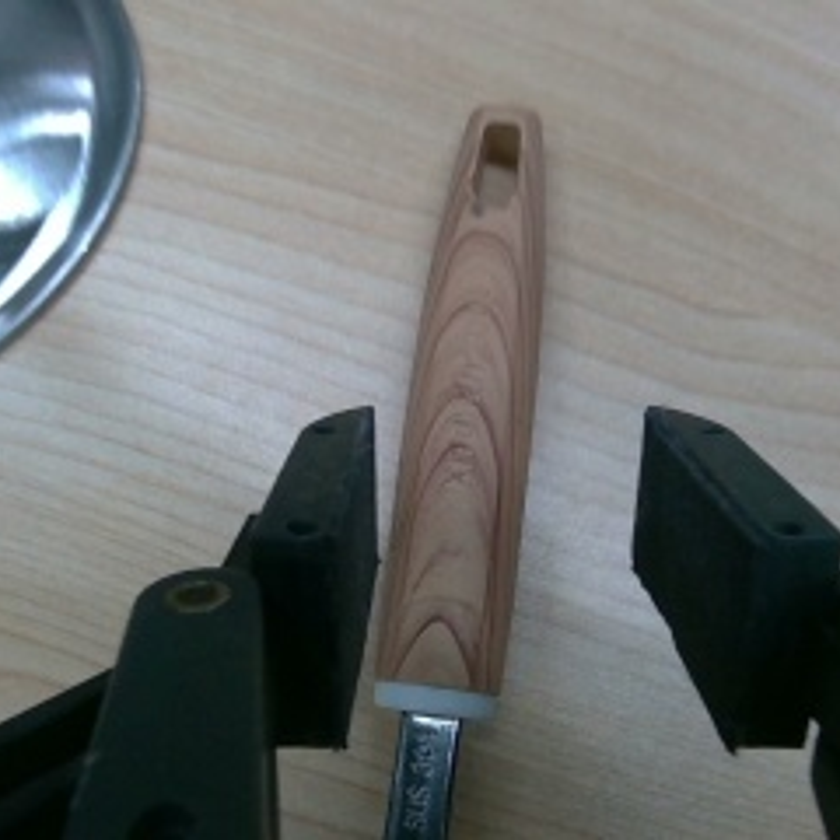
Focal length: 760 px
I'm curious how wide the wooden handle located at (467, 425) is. 2.2 cm
